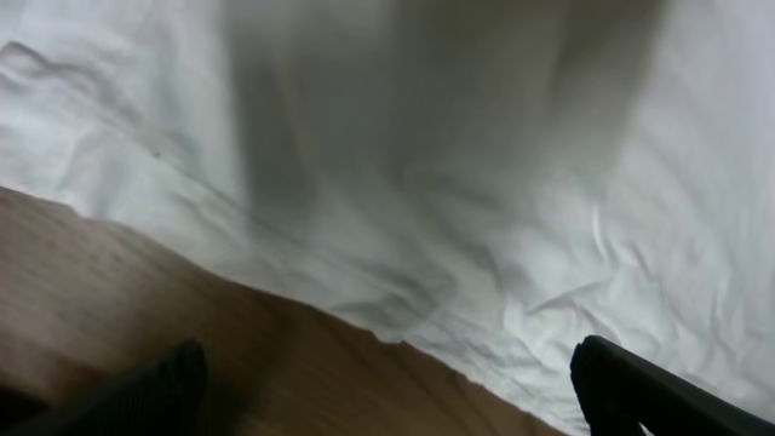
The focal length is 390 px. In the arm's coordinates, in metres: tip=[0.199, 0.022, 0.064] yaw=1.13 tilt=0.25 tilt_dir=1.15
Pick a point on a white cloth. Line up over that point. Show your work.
White cloth: at (472, 170)
Spot straight below the gripper: (341, 223)
Offset right in the image ≈ 0.056 m
Offset up in the image ≈ 0.019 m
Image right, in the arm's axes = (cos(yaw), sin(yaw)) = (cos(1.13), sin(1.13)) = (0.427, 0.904)
Image up, in the arm's axes = (-sin(yaw), cos(yaw)) = (-0.904, 0.427)
Move = offset right × image right + offset up × image up = 0.056 × (0.427, 0.904) + 0.019 × (-0.904, 0.427) = (0.007, 0.059) m
Goal = tip + move = (0.199, 0.022) + (0.007, 0.059) = (0.206, 0.081) m
Distance to move = √(0.007² + 0.059²) = 0.059 m
Already lined up (within 0.02 m)? 0.059 ≥ 0.02, so no
